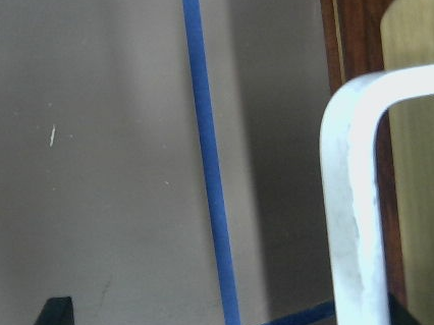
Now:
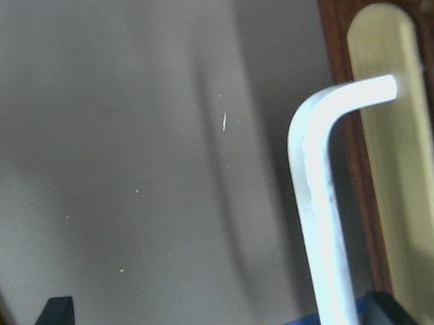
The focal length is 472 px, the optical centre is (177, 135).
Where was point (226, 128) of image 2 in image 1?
[54, 144]
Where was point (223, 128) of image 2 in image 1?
[50, 144]
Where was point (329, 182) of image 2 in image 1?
moved
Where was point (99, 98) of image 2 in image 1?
out of view
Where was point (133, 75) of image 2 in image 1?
out of view
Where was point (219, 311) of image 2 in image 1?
out of view
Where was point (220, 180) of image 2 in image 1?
[43, 205]
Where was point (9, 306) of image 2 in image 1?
out of view
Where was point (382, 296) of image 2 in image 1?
on the gripper
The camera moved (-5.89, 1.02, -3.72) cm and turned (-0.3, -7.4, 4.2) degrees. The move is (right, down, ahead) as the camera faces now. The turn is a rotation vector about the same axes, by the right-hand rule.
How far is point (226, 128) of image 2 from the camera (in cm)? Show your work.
Same point in image 1: (54, 144)
Lens distortion: small
Corrected for the turn = (54, 144) rotated by (0.3, 7.4, -4.2) degrees = (118, 148)
Parallax in x = 118 − 226 = -108 px
Pixels from centre = 118 − 177 = -59 px
Depth = (focal length × move right − pixels from centre × move ahead) / parallax = (472 × (-5.89) − (-59) × (-3.72)) / (-108) = (-2780.08 − 219.48) / (-108) = -2999.56 / (-108) = 27.8 cm
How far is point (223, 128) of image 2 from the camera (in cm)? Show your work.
Same point in image 1: (50, 144)
Lens distortion: small
Corrected for the turn = (50, 144) rotated by (0.3, 7.4, -4.2) degrees = (114, 148)
Parallax in x = 114 − 223 = -109 px
Pixels from centre = 114 − 177 = -63 px
Depth = (focal length × move right − pixels from centre × move ahead) / parallax = (472 × (-5.89) − (-63) × (-3.72)) / (-109) = (-2780.08 − 234.36) / (-109) = -3014.44 / (-109) = 27.7 cm
